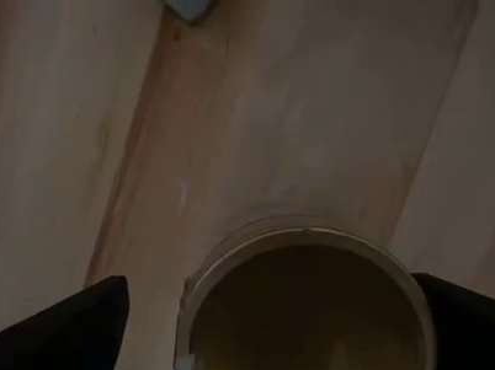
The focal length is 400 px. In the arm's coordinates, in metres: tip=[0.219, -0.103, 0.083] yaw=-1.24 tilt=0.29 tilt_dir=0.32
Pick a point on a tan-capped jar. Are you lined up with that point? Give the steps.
Tan-capped jar: at (307, 331)
Going straight down, the gripper lands at: (269, 294)
Error right in the picture ≈ 0.008 m
Error up in the picture ≈ -0.005 m
Picture right, in the arm's axes = (cos(yaw), sin(yaw)) = (cos(-1.24), sin(-1.24)) = (0.325, -0.946)
Picture up, in the arm's axes = (-sin(yaw), cos(yaw)) = (0.946, 0.325)
Move = error right * picture right + error up * picture up = 0.008 * (0.325, -0.946) + (-0.005) * (0.946, 0.325) = (-0.002, -0.009) m
Target = tip + move = (0.219, -0.103) + (-0.002, -0.009) = (0.217, -0.112) m
Distance to move = sqrt((-0.002)^2 + (-0.009)^2) = 0.009 m
Lined up (within 0.02 m)? 0.009 < 0.02, so yes
